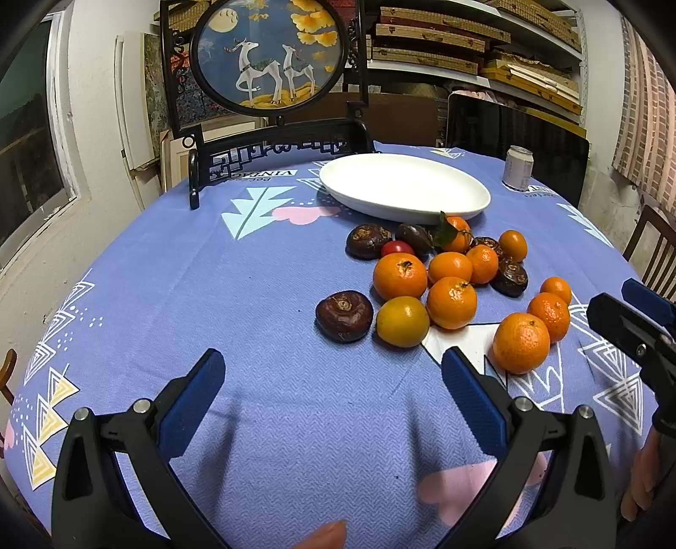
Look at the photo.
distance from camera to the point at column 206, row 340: 18 cm
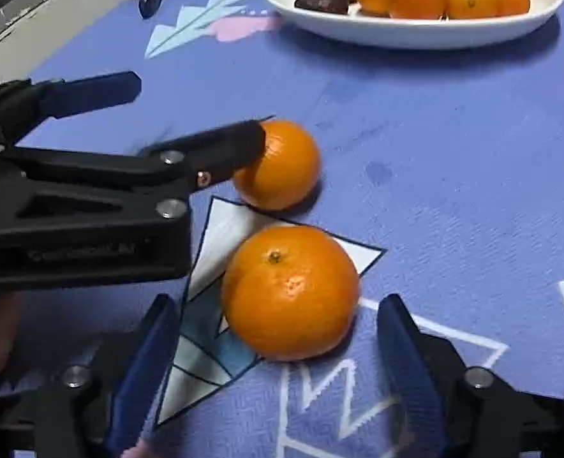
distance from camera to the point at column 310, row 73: 25 cm
